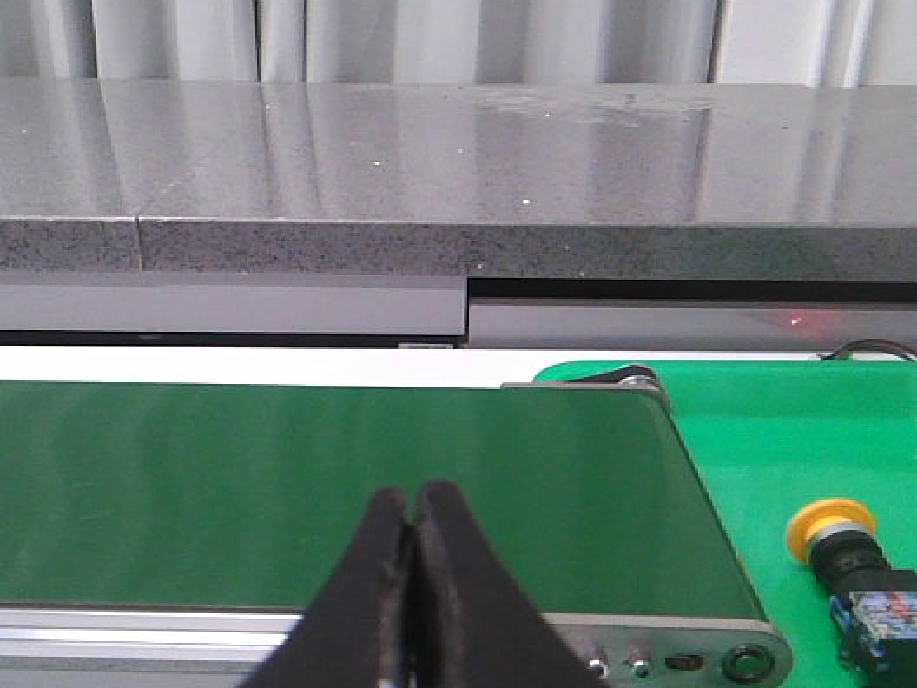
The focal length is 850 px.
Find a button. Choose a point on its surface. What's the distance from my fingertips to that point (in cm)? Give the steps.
Where the fingertips would meet: at (433, 553), depth ~ 11.7 cm
Button: at (867, 581), depth ~ 34.5 cm
Forward = object depth - fingertip depth = 34.5 - 11.7 = 22.8 cm
Right of the fingertips ~ 17.9 cm
Down from the fingertips ~ 7.3 cm
Straight-line distance = sqrt(forward**2 + right**2 + down**2) = sqrt(22.8**2 + 17.9**2 + 7.3**2) = 29.9 cm
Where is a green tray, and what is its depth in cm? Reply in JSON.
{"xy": [832, 426], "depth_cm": 50.7}
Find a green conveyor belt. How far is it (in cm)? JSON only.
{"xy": [261, 489], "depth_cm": 33.6}
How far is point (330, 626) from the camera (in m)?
0.078
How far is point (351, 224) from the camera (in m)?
0.562
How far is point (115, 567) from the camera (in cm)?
29.4
